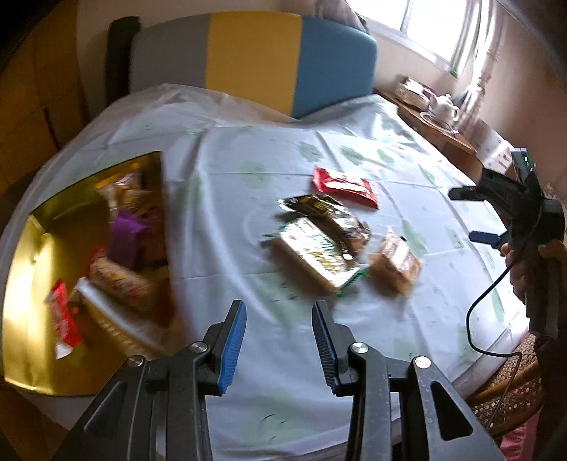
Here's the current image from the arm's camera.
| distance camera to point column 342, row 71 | 69.8 cm |
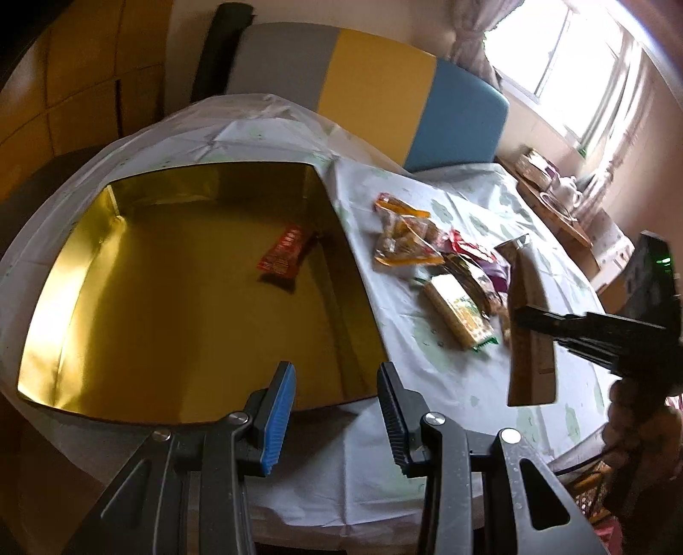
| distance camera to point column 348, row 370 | 20.1 cm |
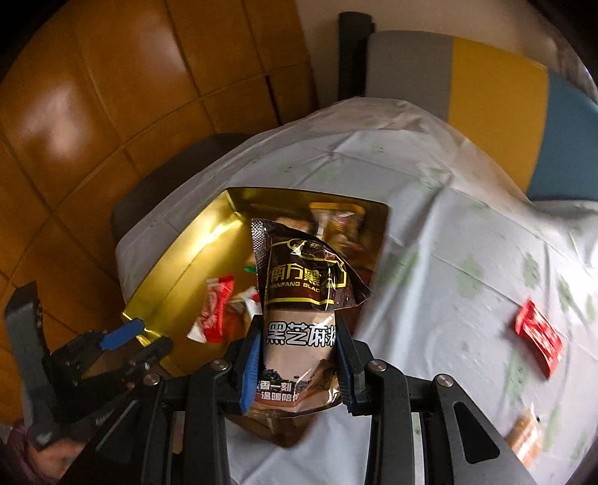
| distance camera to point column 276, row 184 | 43.4 cm |
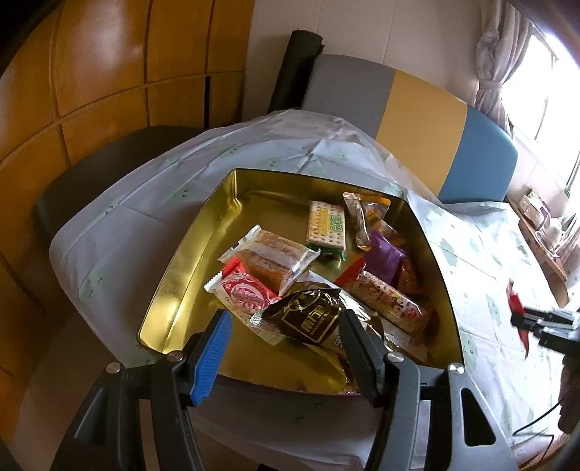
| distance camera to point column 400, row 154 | 84.1 cm |
